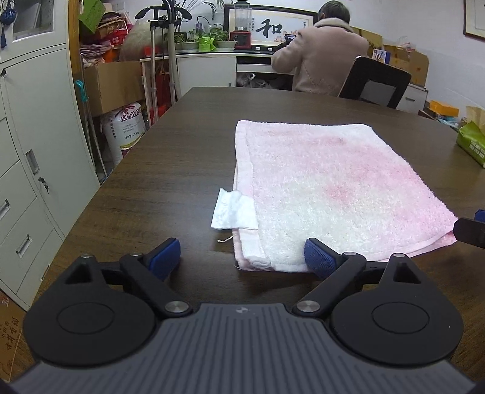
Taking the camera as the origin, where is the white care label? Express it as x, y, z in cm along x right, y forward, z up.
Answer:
(-0.8, 17.4, -2.0)
